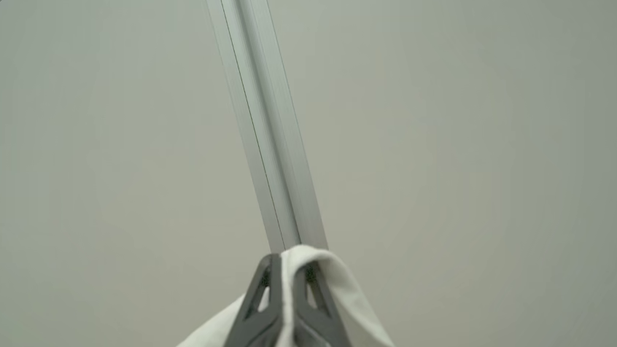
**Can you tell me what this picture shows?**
A dark gripper holds a piece of white cloth in front of a plain pale grey-green surface crossed by a slanting grooved metallic strip.

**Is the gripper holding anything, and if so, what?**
Yes, it is holding a piece of white fabric.

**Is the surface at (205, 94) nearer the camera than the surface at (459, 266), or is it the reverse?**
surface at (459, 266)

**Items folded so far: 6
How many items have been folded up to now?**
6 items have been folded so far.

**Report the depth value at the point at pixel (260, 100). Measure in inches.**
17.2

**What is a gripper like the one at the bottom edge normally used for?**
It is normally used for grasping and moving objects.

